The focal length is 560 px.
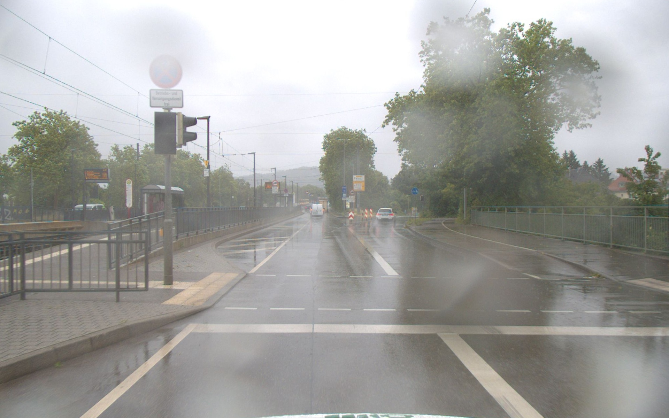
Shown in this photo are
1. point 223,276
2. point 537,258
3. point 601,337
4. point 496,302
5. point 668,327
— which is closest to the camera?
point 601,337

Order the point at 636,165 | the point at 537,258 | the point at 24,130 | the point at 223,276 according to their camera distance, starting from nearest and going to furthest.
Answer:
the point at 223,276
the point at 537,258
the point at 636,165
the point at 24,130

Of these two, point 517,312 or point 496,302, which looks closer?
point 517,312

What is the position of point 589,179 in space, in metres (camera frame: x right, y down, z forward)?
(15.47, -1.54, 34.89)

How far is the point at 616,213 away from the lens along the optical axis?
18.6 meters

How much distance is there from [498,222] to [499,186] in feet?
18.3

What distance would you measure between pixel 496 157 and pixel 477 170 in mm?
2368

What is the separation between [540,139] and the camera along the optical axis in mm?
37363

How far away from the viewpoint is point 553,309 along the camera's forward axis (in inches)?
344

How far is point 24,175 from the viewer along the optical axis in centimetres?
6145

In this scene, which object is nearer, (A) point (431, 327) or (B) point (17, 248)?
(A) point (431, 327)

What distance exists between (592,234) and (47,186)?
64668mm

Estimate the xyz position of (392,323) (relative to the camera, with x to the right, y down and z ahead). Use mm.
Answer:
(704, 1497, 7512)

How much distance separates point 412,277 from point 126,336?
41.8m

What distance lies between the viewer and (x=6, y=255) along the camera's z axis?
307 inches

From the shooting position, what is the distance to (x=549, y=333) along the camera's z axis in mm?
7006

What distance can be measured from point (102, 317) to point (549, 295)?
731 centimetres

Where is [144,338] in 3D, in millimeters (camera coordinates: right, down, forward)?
(-2264, 1464, 6525)

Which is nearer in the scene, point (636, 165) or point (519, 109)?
point (636, 165)

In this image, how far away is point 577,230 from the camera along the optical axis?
21218mm

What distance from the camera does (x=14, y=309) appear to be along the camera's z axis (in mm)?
7696

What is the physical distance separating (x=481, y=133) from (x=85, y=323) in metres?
31.0

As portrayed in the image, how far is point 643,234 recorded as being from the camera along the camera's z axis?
1681cm
